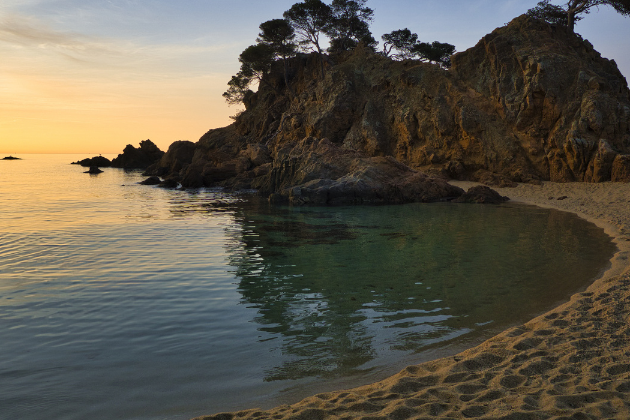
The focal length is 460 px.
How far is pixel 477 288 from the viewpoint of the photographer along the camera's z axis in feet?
34.9

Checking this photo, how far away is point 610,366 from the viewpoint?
5.84 meters

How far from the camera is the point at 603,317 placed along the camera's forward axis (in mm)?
7832

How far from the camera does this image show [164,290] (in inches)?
408

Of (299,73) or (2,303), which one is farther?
(299,73)

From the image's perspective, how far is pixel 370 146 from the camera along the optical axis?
46430 mm

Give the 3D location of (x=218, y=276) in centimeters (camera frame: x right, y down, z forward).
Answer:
(-248, 167, 1162)

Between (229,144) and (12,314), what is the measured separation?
181ft

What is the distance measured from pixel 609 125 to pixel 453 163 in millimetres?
10782

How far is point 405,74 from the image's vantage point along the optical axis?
45.7 metres

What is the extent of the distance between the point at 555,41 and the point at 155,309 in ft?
136

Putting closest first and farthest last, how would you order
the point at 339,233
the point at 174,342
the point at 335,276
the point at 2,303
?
the point at 174,342, the point at 2,303, the point at 335,276, the point at 339,233

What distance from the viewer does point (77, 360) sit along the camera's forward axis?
6.58m

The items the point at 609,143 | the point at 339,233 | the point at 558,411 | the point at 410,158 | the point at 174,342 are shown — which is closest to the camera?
the point at 558,411

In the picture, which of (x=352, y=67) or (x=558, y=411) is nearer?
(x=558, y=411)

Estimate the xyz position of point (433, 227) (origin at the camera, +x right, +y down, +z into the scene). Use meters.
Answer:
(4.75, 0.67, 19.59)

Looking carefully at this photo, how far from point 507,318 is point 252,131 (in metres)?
56.9

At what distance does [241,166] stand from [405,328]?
39.8 meters

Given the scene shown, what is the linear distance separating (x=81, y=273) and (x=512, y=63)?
126 ft

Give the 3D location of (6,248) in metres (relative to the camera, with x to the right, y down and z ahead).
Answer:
(-10.34, 1.31, 14.68)

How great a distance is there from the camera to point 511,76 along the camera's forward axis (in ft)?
130

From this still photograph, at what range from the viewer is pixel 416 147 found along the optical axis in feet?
144

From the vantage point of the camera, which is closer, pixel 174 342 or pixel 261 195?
pixel 174 342
